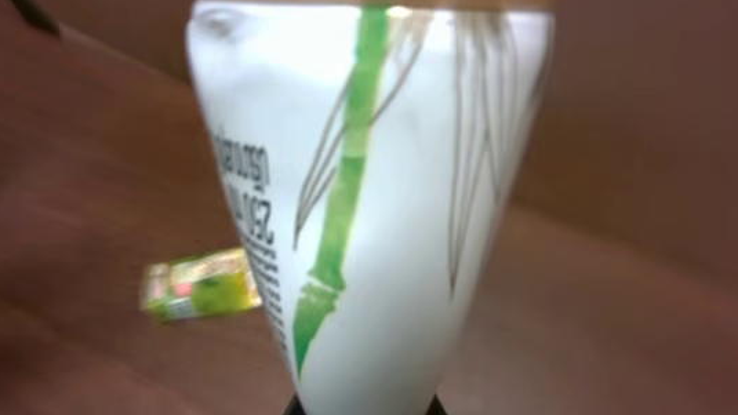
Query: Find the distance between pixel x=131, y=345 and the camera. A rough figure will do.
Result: 469 mm.
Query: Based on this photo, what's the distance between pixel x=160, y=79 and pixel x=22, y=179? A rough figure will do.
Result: 235 mm.
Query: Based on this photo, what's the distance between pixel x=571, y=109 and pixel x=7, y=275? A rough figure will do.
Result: 646 mm.
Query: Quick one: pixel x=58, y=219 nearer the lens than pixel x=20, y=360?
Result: No.
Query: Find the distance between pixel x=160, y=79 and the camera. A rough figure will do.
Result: 685 mm.
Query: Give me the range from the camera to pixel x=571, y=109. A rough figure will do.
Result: 432 mm.
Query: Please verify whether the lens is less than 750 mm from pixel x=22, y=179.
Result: Yes.
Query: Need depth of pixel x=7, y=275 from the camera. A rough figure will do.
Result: 512 mm.
